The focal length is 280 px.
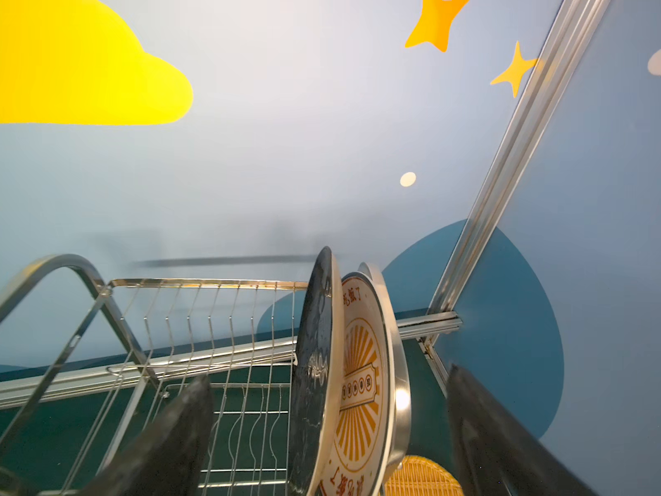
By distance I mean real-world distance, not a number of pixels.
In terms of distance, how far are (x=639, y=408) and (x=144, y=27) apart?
0.673 meters

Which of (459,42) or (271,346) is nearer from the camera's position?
(459,42)

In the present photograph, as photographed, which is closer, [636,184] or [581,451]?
[636,184]

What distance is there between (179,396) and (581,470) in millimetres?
595

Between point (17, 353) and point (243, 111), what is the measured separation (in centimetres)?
56.8

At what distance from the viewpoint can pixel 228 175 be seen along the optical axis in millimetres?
366

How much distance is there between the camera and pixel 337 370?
0.206 m

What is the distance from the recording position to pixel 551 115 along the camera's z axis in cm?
39.7

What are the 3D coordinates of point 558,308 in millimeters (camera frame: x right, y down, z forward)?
(338, 82, 432)

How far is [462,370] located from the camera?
0.311 feet

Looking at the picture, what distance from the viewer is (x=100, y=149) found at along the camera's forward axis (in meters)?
0.308

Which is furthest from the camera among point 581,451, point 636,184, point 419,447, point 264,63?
point 419,447

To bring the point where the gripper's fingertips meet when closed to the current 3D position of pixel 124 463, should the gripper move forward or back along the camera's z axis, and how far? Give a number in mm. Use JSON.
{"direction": "back", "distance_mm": 37}

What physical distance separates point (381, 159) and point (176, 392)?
51.8 cm

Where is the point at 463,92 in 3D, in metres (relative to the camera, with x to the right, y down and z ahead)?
(0.184, -0.202, 0.378)

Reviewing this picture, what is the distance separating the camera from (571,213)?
39.3cm

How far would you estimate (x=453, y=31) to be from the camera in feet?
1.066

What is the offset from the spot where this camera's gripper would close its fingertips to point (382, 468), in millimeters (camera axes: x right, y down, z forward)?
(36, 86, 88)

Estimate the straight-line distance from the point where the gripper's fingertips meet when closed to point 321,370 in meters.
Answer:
0.136

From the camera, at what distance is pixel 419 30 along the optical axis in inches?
12.39

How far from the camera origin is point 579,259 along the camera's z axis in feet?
1.293

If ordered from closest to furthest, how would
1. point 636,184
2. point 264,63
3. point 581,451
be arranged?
point 264,63 < point 636,184 < point 581,451

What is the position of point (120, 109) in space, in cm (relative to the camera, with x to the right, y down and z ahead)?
(-23.1, -14.2, 28.8)

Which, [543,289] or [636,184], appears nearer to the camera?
[636,184]

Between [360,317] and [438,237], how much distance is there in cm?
33.8

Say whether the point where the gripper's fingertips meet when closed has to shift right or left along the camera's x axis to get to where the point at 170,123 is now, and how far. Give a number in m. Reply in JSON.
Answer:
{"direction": "left", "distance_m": 0.182}

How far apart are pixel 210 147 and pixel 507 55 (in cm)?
40.6
